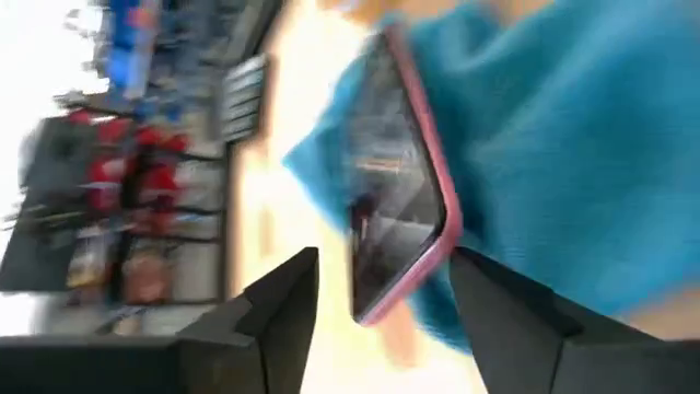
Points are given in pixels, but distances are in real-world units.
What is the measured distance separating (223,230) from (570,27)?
50.4cm

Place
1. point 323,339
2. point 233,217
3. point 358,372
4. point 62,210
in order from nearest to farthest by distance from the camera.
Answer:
point 358,372
point 323,339
point 233,217
point 62,210

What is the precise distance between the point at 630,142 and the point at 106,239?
3109 millimetres

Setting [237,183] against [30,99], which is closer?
[237,183]

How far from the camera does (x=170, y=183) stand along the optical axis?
297.3 cm

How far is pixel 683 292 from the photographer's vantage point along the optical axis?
0.337 feet

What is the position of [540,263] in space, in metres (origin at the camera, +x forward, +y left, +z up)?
(0.124, -0.066, -0.022)

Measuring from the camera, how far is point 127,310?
8.354 feet

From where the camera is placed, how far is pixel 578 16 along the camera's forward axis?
0.429 ft

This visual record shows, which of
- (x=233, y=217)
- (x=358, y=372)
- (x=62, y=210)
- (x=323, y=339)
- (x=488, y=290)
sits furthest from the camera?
(x=62, y=210)

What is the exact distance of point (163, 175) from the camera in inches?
116.07

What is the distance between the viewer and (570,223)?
0.120m

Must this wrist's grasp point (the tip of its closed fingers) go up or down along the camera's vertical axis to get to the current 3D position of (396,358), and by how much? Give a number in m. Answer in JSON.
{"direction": "down", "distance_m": 0.068}

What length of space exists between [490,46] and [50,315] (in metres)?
3.038

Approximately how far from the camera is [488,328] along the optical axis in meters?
0.082

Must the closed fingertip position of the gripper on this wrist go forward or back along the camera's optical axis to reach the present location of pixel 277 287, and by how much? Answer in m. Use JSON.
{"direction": "back", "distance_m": 0.033}

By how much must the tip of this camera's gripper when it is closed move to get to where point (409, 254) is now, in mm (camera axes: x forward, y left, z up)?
(11, -9, 1)

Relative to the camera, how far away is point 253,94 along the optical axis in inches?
19.52

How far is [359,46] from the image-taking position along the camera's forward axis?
0.960ft

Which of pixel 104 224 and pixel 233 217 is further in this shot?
pixel 104 224

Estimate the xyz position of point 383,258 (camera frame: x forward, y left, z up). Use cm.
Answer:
(13.8, -1.2, -2.3)

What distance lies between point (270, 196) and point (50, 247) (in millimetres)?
2759

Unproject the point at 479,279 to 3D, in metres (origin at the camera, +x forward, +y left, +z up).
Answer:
(0.085, -0.031, -0.019)

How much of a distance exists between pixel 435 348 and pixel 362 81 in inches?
5.80

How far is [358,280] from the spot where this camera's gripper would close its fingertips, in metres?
0.049

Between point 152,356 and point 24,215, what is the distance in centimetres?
310.9

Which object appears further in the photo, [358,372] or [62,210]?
[62,210]
